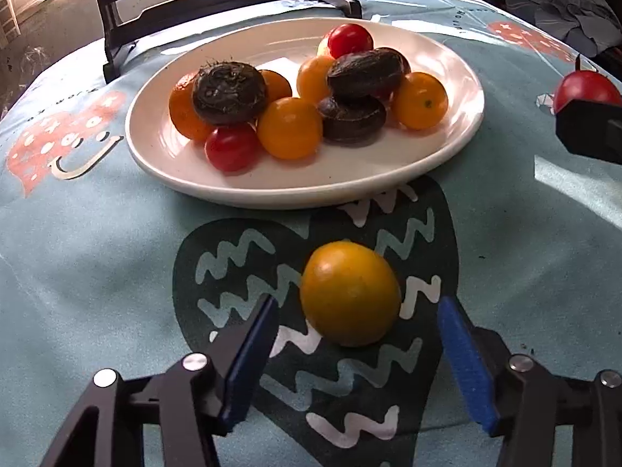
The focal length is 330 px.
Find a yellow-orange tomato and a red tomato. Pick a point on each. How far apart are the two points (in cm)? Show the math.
Yellow-orange tomato: at (350, 293), depth ≈ 11.2 cm
Red tomato: at (587, 88), depth ≈ 8.4 cm
Difference across the image ≈ 10.6 cm
Depth difference = 11.2 − 8.4 = 2.8 cm
Straight-line distance = √(difference across the image² + depth difference²) = √(10.6² + 2.8²) = 11.0 cm
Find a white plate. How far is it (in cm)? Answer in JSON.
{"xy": [441, 53], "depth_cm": 24.6}
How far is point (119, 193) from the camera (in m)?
0.173
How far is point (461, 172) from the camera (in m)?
0.186
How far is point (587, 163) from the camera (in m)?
0.199
